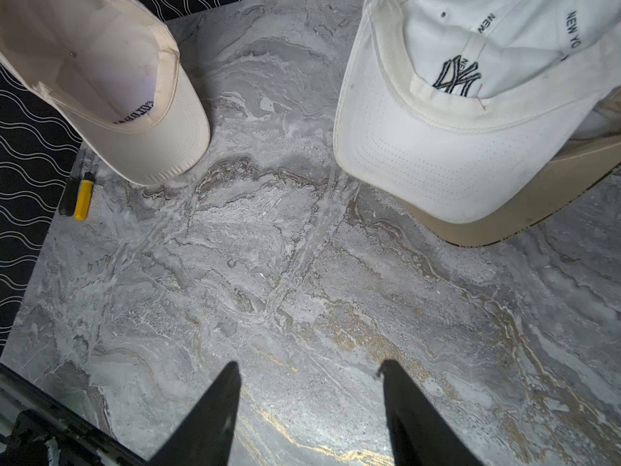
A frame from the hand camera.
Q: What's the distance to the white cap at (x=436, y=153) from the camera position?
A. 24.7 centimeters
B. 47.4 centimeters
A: A
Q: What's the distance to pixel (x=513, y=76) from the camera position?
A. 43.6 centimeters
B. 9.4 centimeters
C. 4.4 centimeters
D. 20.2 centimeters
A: D
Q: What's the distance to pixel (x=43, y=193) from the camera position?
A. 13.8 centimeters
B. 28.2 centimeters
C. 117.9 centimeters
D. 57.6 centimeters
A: D
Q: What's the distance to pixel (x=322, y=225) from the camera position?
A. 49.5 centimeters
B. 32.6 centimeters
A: B
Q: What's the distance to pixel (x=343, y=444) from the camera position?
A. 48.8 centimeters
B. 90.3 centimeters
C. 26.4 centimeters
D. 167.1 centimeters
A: C
